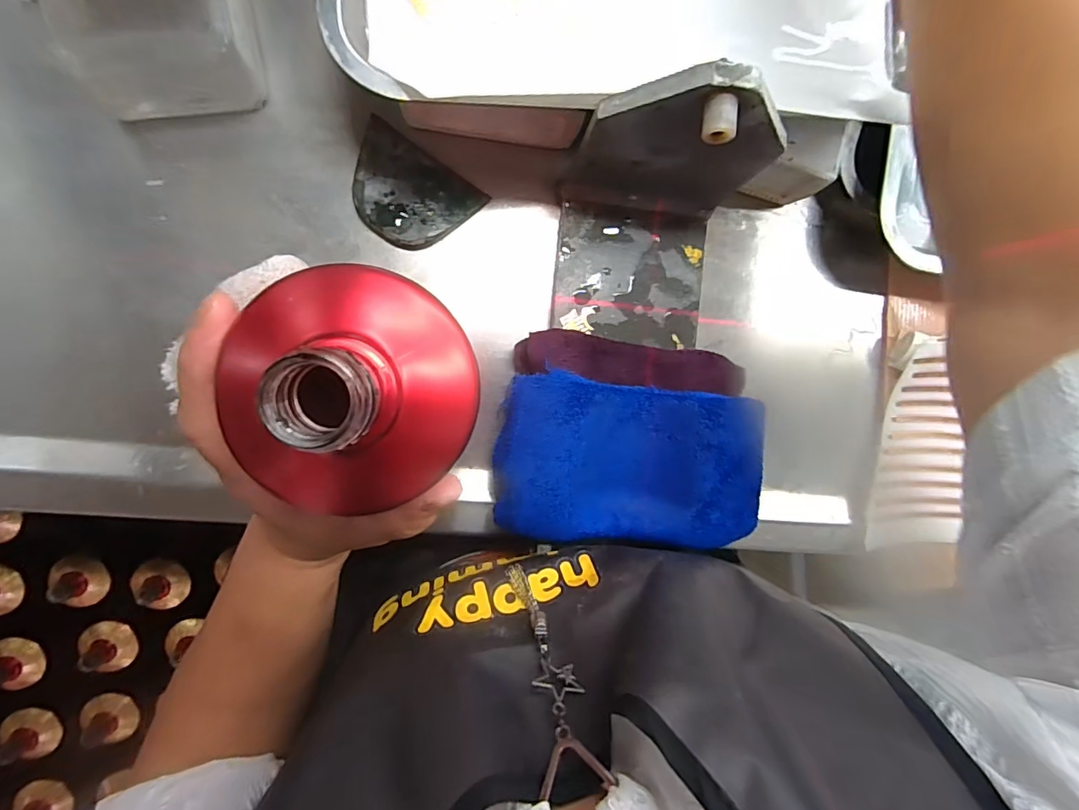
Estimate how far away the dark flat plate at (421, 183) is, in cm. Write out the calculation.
Edge pixels: (368, 120), (486, 205)
True size ≈ 9.0 cm
Size in pixels = √((486 − 368)² + (205 − 120)²) = 145 px
Focal length ≈ 500 px
Depth = focal length × true size ÷ size in pixels = 500 × 9.0 ÷ 145 = 31.0 cm
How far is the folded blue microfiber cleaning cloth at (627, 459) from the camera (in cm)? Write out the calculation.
Edge pixels: (491, 454), (762, 469)
True size ≈ 15.9 cm
Size in pixels = √((762 − 491)² + (469 − 454)²) = 271 px
Depth = focal length × true size ÷ size in pixels = 500 × 15.9 ÷ 271 = 29.3 cm
